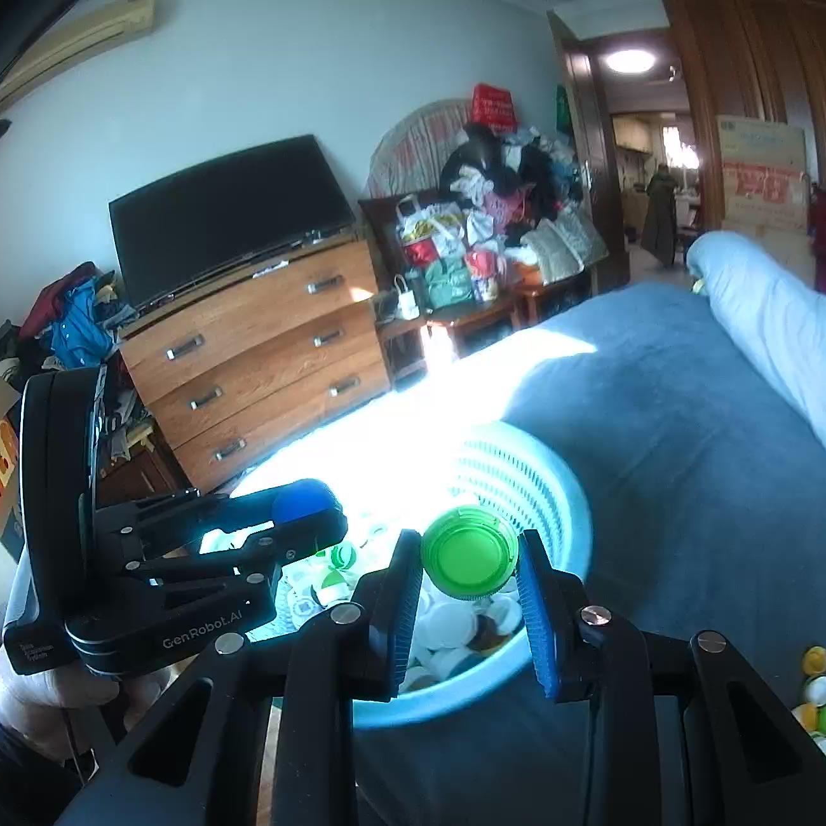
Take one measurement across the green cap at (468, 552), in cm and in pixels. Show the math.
Real size ≈ 2.9 cm
Opposite edges: (430, 524), (507, 581)
Size in the image = √((507 - 430)² + (581 - 524)²) = 96 px
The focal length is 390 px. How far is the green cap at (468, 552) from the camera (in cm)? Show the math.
Depth = focal length · real size / size in the image = 390 · 2.9 / 96 = 11.8 cm
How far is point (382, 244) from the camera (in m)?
1.432
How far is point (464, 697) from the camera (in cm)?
17.8
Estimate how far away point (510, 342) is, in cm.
85.9
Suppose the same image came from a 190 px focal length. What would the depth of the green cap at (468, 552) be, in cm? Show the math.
Depth = focal length · real size / size in the image = 190 · 2.9 / 96 = 5.7 cm
